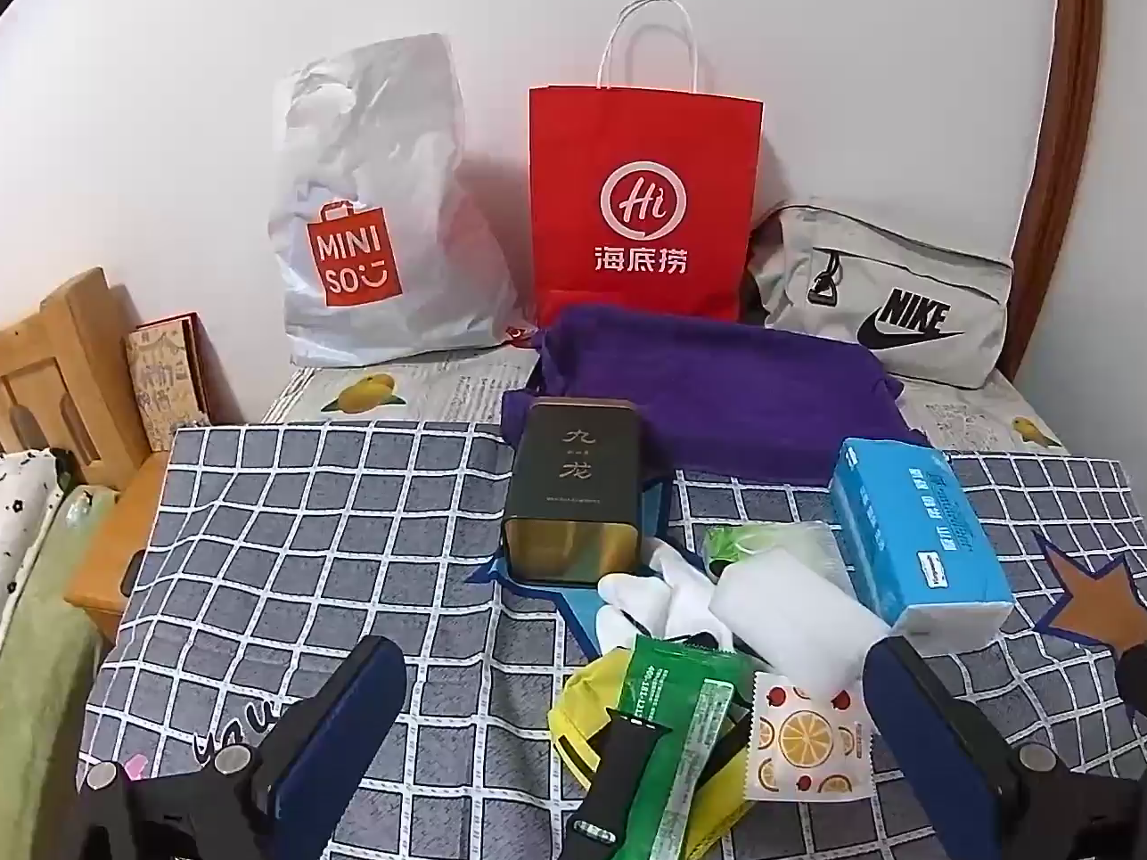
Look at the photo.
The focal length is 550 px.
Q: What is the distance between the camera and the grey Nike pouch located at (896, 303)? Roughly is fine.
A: approximately 0.54 metres
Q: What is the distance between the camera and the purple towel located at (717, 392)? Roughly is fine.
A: approximately 0.52 metres
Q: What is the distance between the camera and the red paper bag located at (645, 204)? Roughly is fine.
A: approximately 0.50 metres
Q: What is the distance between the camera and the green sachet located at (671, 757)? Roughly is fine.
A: approximately 0.23 metres
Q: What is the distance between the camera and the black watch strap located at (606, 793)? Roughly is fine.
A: approximately 0.23 metres
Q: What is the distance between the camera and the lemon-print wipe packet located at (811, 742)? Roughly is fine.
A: approximately 0.23 metres
